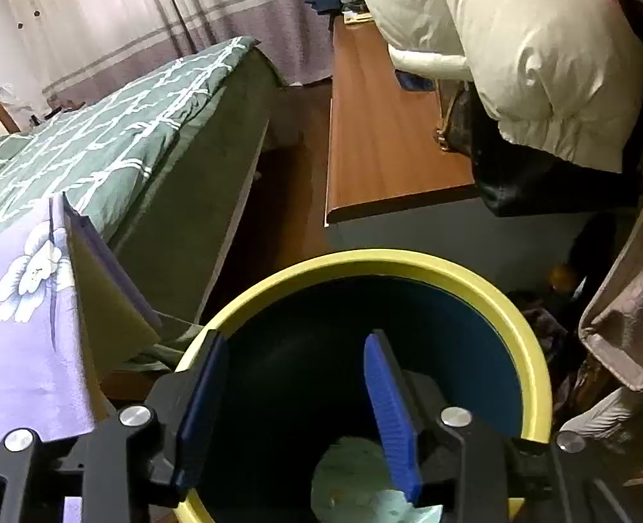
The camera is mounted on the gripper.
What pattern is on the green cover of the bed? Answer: It has white, net-like lines running across the green fabric.
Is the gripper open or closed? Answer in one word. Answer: Open
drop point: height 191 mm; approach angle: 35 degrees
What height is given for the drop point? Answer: 191 mm
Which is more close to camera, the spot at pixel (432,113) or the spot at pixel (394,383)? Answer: spot at pixel (394,383)
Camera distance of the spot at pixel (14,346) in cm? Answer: 24.0
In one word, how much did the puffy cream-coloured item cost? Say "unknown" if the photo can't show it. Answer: Unknown
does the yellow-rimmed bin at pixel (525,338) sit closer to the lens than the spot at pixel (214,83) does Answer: yes
